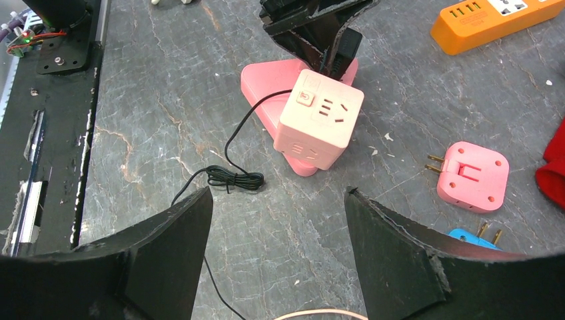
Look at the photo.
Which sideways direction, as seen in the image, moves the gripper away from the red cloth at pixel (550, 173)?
left
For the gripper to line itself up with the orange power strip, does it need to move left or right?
right
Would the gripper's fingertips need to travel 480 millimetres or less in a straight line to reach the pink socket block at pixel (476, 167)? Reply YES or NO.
YES
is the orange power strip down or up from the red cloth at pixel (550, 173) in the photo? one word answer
up
